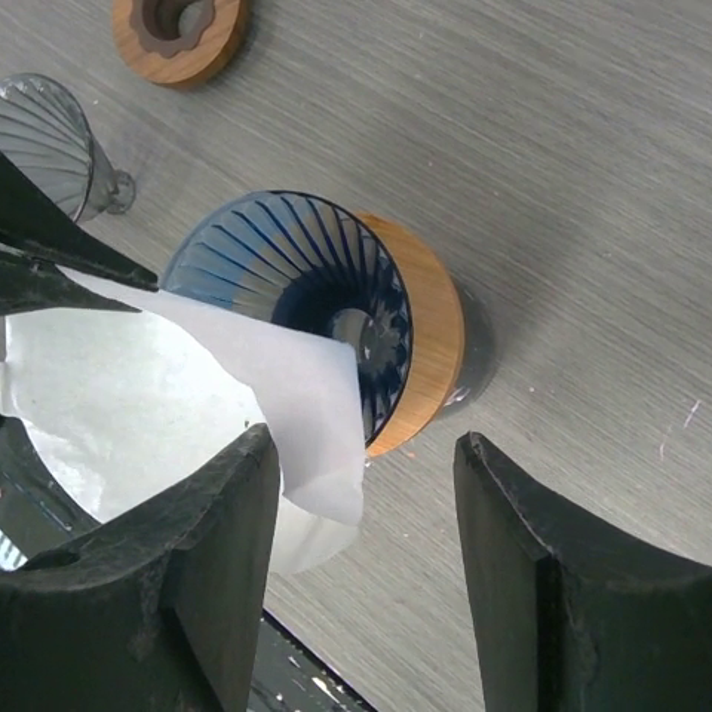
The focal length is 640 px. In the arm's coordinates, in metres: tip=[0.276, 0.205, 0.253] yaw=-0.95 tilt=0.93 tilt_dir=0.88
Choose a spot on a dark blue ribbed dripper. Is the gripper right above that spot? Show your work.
Dark blue ribbed dripper: pixel (298, 282)
Going straight down, the gripper lands at: (505, 399)
Error right in the image ≈ -0.062 m
Error up in the image ≈ 0.052 m
Image right, in the arm's axes = (cos(yaw), sin(yaw)) = (cos(-0.95), sin(-0.95)) = (0.582, -0.813)
Image up, in the arm's axes = (-sin(yaw), cos(yaw)) = (0.813, 0.582)
Move = error right × image right + error up × image up = -0.062 × (0.582, -0.813) + 0.052 × (0.813, 0.582) = (0.006, 0.081) m
Target = tip + move = (0.276, 0.205) + (0.006, 0.081) = (0.282, 0.286) m
Distance to move = √(0.006² + 0.081²) = 0.081 m
Lined up (within 0.02 m)? 0.081 ≥ 0.02, so no
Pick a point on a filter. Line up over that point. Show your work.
Filter: pixel (313, 401)
Going straight down, the gripper lands at: (505, 399)
Error right in the image ≈ -0.021 m
Error up in the image ≈ 0.008 m
Image right, in the arm's axes = (cos(yaw), sin(yaw)) = (cos(-0.95), sin(-0.95)) = (0.582, -0.813)
Image up, in the arm's axes = (-sin(yaw), cos(yaw)) = (0.813, 0.582)
Move = error right × image right + error up × image up = -0.021 × (0.582, -0.813) + 0.008 × (0.813, 0.582) = (-0.006, 0.022) m
Target = tip + move = (0.276, 0.205) + (-0.006, 0.022) = (0.270, 0.227) m
Distance to move = √((-0.006)² + 0.022²) = 0.023 m
Lined up already (within 0.02 m)? 0.023 ≥ 0.02, so no
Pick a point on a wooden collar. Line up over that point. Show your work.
Wooden collar: pixel (432, 334)
Going straight down, the gripper lands at: (505, 399)
Error right in the image ≈ -0.009 m
Error up in the image ≈ 0.031 m
Image right, in the arm's axes = (cos(yaw), sin(yaw)) = (cos(-0.95), sin(-0.95)) = (0.582, -0.813)
Image up, in the arm's axes = (-sin(yaw), cos(yaw)) = (0.813, 0.582)
Move = error right × image right + error up × image up = -0.009 × (0.582, -0.813) + 0.031 × (0.813, 0.582) = (0.020, 0.025) m
Target = tip + move = (0.276, 0.205) + (0.020, 0.025) = (0.296, 0.230) m
Distance to move = √(0.020² + 0.025²) = 0.032 m
Lined up already (within 0.02 m)? 0.032 ≥ 0.02, so no
